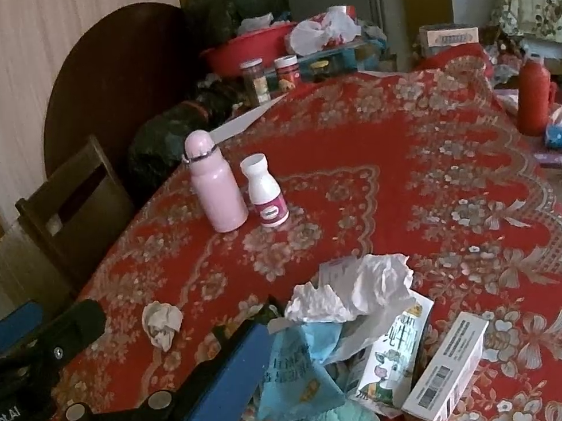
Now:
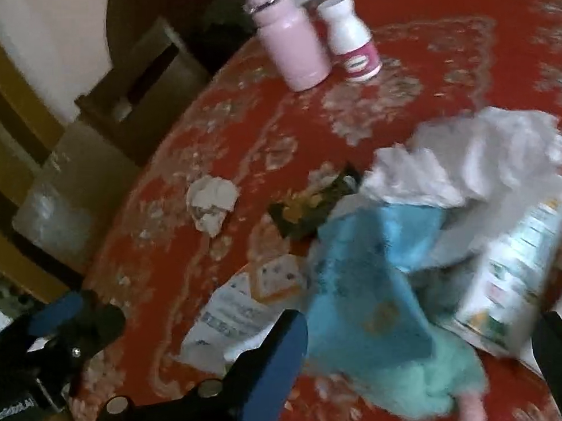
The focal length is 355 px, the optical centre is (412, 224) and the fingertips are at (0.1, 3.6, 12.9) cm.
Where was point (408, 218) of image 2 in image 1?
[319, 331]
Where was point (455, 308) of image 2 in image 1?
[356, 384]
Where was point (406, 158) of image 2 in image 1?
[314, 292]
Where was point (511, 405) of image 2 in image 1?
out of view
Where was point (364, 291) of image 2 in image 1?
[295, 376]
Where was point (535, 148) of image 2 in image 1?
[394, 280]
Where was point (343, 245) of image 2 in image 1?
[278, 350]
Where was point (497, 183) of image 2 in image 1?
[374, 303]
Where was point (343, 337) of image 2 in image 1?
[284, 410]
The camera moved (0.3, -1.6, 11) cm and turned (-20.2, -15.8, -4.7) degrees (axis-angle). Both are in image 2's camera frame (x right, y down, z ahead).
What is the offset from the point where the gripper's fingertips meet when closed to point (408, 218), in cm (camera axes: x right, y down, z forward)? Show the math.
In image 1: (319, 331)
Lens distortion: too large to triangulate
Depth by eye ≈ 20.5 cm
Right of the camera = (x - centre x) * depth / focal length = (408 - 412) * 20.5 / 355 = -0.2 cm
Down from the camera = (y - centre y) * depth / focal length = (218 - 224) * 20.5 / 355 = -0.3 cm
From the fingertips = (right, down, depth) - fingertips = (-0.2, -0.3, 20.5) - (0.1, 3.6, 12.9) = (-0.3, -3.9, 7.6) cm
Between the fingers? no
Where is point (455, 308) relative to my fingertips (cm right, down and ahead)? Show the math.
In image 1: (356, 384)
Lens distortion: too large to triangulate
Depth by eye ≈ 17.6 cm
Right of the camera = (x - centre x) * depth / focal length = (455 - 412) * 17.6 / 355 = 2.1 cm
Down from the camera = (y - centre y) * depth / focal length = (308 - 224) * 17.6 / 355 = 4.2 cm
From the fingertips = (right, down, depth) - fingertips = (2.1, 4.2, 17.6) - (0.1, 3.6, 12.9) = (2.0, 0.6, 4.7) cm
Between the fingers? no
